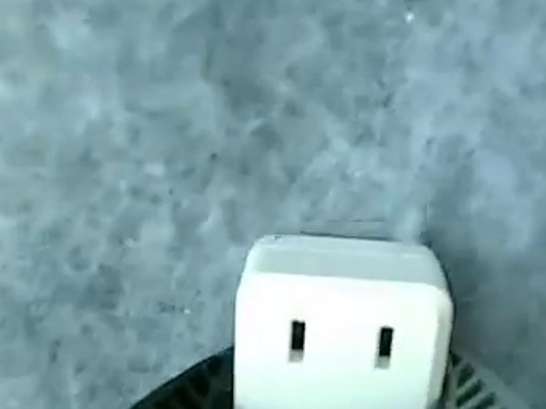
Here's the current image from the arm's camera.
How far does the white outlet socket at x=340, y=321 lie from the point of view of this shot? 10.8 cm
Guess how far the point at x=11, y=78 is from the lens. 12.4 cm
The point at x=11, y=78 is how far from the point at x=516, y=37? 8.3 cm
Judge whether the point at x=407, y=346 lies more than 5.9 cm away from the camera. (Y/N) Y
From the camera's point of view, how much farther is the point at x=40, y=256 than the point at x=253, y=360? 2.4 cm
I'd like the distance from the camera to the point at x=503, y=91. 12.0 cm
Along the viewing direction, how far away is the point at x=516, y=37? 11.7 cm
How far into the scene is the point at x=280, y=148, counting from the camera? 12.5 cm
